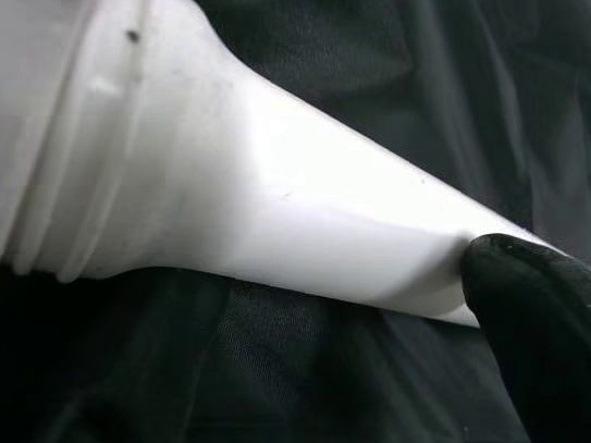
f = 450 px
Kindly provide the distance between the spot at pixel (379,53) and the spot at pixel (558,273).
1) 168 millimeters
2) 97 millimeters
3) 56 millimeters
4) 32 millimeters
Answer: 2)
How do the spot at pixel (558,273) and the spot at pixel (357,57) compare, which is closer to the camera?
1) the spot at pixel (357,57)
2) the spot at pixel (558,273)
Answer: 2)
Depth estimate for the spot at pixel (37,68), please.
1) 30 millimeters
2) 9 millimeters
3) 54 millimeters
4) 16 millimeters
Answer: 3)
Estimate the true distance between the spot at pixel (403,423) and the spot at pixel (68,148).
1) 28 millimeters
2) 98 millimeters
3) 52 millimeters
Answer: 2)
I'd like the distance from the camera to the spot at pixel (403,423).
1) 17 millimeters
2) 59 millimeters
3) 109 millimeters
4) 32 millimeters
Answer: 3)
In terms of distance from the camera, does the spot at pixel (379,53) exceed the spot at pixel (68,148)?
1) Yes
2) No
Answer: 1)
